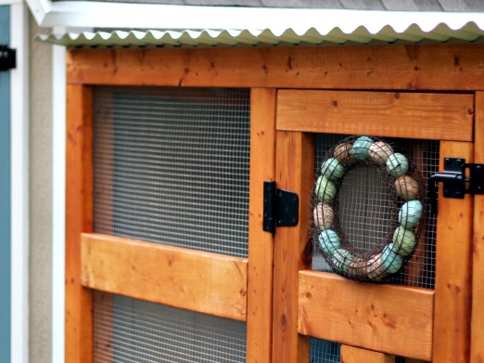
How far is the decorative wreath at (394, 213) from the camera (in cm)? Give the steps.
Endpoints: (369, 136), (369, 282)
Physical size: about 37.8 cm
Size in the image = 282 - 136 = 146 px
Focal length: about 1030 px
Depth = focal length * physical size / size in the image = 1030 * 37.8 / 146 = 266.7 cm
